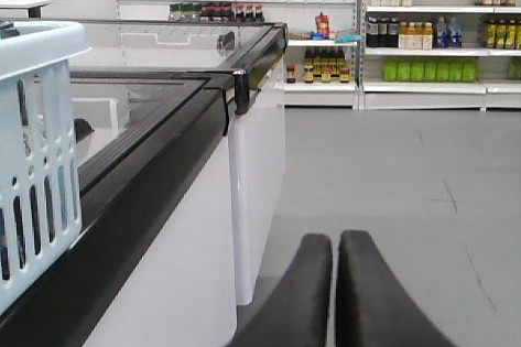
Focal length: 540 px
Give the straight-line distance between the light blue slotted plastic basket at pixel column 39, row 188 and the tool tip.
10.9 in.
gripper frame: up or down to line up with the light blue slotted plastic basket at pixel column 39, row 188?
Down.
